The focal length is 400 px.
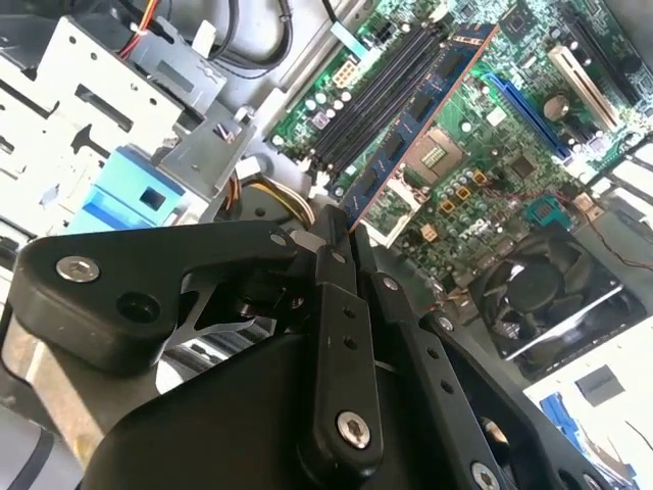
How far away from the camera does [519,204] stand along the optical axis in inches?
14.79

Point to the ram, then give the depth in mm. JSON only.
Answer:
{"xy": [414, 118], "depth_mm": 153}

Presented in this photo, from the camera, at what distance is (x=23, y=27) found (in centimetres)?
19.0

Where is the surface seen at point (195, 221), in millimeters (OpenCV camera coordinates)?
(-72, -13, 224)

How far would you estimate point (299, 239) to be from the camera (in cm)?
12.5

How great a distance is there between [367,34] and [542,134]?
0.166m

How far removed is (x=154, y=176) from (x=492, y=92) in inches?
10.54

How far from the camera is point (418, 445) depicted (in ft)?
0.234

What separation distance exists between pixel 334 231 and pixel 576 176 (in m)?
0.319

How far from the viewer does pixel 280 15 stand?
0.994 feet

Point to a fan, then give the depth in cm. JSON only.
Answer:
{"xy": [540, 287], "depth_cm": 30.2}

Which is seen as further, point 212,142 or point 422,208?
point 422,208

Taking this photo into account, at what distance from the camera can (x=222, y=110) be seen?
332mm

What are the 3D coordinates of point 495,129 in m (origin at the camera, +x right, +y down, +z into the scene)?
(0.144, -0.098, 0.340)

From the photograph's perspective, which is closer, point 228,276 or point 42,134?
point 228,276

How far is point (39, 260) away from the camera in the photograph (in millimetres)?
66

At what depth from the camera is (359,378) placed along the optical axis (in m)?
0.073

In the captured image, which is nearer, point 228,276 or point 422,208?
point 228,276

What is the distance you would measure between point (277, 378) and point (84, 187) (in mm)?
195
